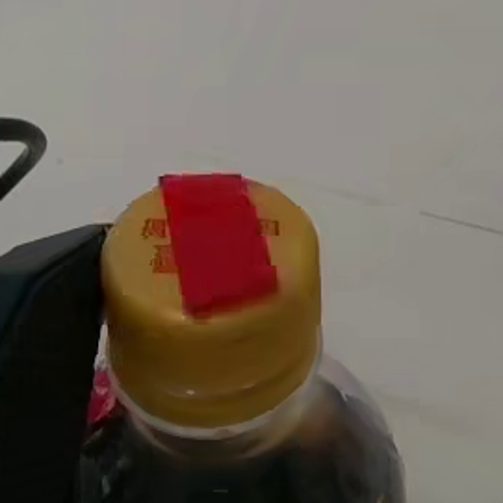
How wide does the hand have to open to take the red strip at (219,249)? Tell me briefly. Answer: The red strip at (219,249) measures 0.4 inches across.
